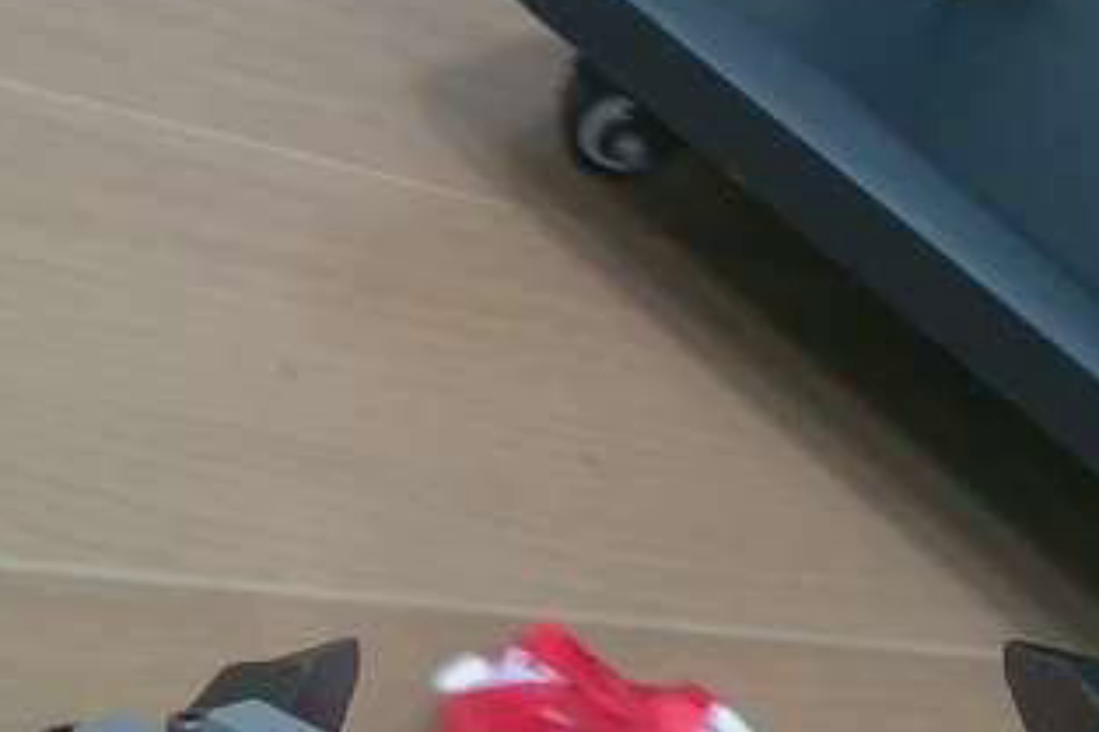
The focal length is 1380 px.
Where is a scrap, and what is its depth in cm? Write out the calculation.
Position in the image: (582, 716)
Edge pixels: (439, 705), (726, 705)
Size in the image = 726 - 439 = 287 px
True size ≈ 5.2 cm
Depth = focal length · true size / size in the image = 1380 · 5.2 / 287 = 25.0 cm
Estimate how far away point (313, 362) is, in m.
0.313
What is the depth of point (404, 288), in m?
0.347
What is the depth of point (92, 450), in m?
0.267
